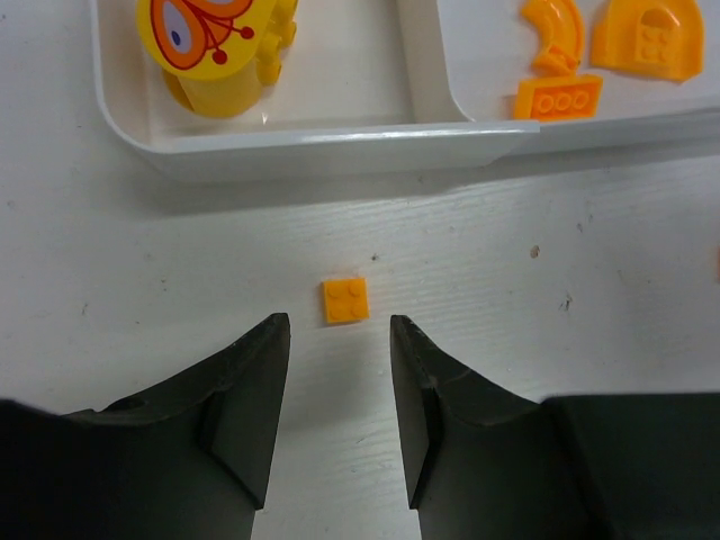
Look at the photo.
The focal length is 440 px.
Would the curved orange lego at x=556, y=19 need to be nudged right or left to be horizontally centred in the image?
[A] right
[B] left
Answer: [B]
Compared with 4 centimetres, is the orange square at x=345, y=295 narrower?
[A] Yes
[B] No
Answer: [A]
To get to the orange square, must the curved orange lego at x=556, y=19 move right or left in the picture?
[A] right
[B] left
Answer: [B]
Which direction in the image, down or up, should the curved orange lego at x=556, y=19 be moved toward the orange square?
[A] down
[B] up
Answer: [A]
